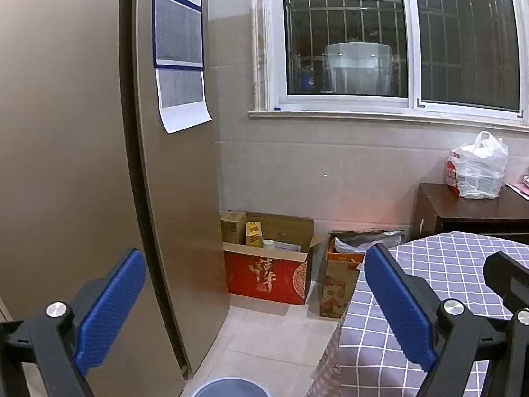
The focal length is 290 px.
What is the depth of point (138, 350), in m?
0.65
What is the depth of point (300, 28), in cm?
139.0
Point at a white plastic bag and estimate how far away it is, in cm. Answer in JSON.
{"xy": [476, 167], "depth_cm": 94.9}
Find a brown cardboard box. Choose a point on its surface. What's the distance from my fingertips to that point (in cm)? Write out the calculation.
Where the fingertips would meet: at (256, 244), depth ≈ 13.1 cm
Brown cardboard box: at (233, 220), depth ≈ 139.8 cm
Forward = object depth - fingertip depth = 139.8 - 13.1 = 126.7 cm
Right of the fingertips ≈ -10.9 cm
Down from the fingertips ≈ 21.8 cm
Total distance = √(forward² + right² + down²) = √(126.7² + (-10.9)² + 21.8²) = 129.0 cm
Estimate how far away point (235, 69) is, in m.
1.39
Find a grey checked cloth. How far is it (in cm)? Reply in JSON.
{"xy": [381, 383], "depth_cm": 29.2}
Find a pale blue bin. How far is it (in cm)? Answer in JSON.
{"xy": [225, 396], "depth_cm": 72.1}
